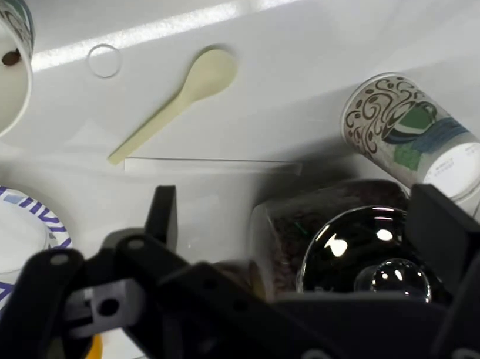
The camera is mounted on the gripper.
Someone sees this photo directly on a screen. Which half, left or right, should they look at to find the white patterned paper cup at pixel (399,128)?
right
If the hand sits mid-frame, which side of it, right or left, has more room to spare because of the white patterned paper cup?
left
